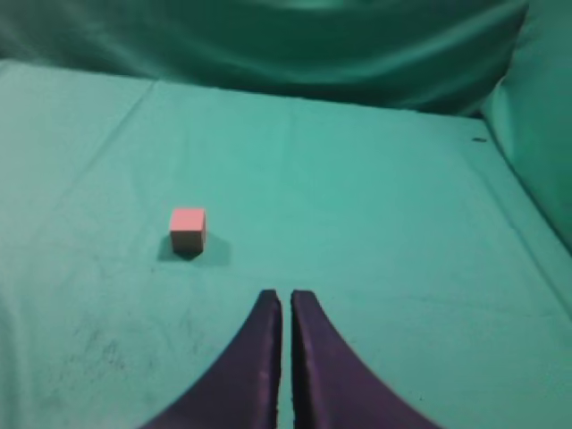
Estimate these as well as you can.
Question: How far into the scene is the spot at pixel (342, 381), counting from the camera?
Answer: ~7.6 centimeters.

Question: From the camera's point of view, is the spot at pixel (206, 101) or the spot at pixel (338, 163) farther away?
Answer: The spot at pixel (206, 101).

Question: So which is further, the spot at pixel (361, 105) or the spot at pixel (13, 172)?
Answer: The spot at pixel (361, 105).

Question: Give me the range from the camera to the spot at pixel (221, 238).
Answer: ~45.0 centimeters.

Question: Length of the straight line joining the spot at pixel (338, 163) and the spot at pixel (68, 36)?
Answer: ~48.2 centimeters.

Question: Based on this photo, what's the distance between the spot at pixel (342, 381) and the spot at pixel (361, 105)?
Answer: ~66.3 centimeters.

